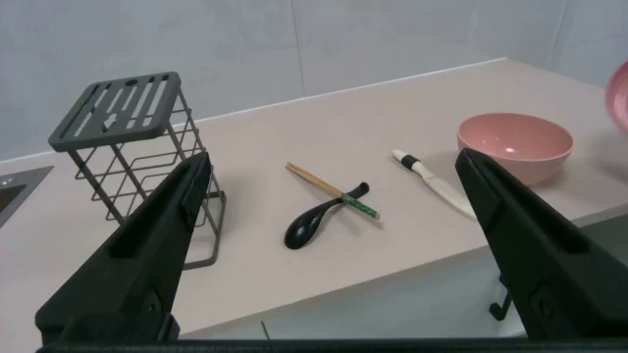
How far is the point at (156, 28) located from the point at (47, 97), in m? Close to 0.298 m.
Can you tell how far the point at (78, 231) is from the camera, in m? Approximately 0.511 m.
i need the depth for the point at (593, 172)
(Unit: m) The point at (593, 172) sits about 0.479 m away.
Which object lies further away from the lens, the point at (300, 26) or the point at (235, 222)? The more distant is the point at (300, 26).
How far does the camera sit from the point at (156, 28), in m? Approximately 0.702 m.
Kindly provide the distance between the point at (593, 172) and the point at (78, 231). (Unit: m) I'd say 0.803 m.
how far between the point at (271, 145) and the point at (300, 26)
(Unit: m) 0.318 m or so.
Estimate depth: the point at (47, 97). (Unit: m) It's about 0.726 m away.
